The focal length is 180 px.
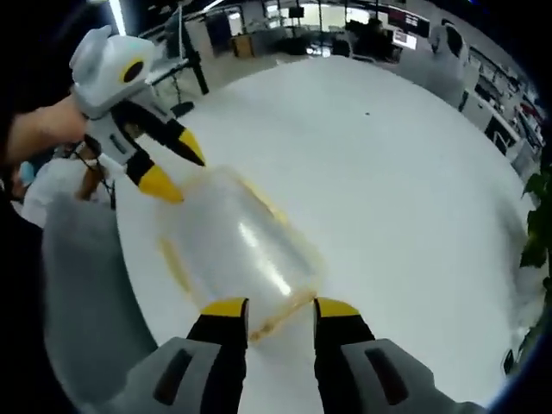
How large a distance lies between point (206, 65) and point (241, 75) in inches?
64.67

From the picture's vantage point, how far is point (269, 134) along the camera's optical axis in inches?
13.20

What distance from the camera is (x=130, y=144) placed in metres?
0.12

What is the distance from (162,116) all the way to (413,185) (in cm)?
37.5

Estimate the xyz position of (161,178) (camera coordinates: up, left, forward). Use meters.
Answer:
(0.033, 0.111, 0.145)

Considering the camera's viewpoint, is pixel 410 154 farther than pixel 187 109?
No

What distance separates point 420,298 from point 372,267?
0.09 m

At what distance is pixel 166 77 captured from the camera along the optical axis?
1.431 ft

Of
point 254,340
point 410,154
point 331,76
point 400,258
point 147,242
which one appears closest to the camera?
point 254,340

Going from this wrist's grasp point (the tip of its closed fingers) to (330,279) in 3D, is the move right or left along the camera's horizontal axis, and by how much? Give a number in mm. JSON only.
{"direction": "right", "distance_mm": 49}

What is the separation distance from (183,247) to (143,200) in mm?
163

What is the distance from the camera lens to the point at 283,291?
196 millimetres

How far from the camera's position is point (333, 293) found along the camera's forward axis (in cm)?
18.8

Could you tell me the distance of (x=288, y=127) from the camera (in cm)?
34.2

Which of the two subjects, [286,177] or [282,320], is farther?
[286,177]

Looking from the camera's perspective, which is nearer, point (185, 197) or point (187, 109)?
point (185, 197)

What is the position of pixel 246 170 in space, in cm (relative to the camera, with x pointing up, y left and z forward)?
(6.9, 5.4, 29.2)

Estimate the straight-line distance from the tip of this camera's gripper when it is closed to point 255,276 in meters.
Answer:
0.09

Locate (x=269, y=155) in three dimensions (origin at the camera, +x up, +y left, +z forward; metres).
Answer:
(0.098, 0.016, 0.303)

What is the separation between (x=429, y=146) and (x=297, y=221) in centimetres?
36.5

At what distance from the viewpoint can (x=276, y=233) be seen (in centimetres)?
23.2

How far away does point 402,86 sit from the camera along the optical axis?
1.575ft

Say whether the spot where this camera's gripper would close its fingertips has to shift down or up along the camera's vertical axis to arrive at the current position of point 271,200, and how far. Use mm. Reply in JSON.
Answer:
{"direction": "up", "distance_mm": 72}

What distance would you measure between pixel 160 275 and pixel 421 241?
37.9 centimetres

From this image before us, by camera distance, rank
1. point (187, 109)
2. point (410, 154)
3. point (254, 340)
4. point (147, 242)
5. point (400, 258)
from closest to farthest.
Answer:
point (254, 340), point (400, 258), point (147, 242), point (410, 154), point (187, 109)

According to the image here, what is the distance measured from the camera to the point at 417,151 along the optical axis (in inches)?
11.28

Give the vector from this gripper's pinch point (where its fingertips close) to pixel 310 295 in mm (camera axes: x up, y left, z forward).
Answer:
(-38, -24, 63)
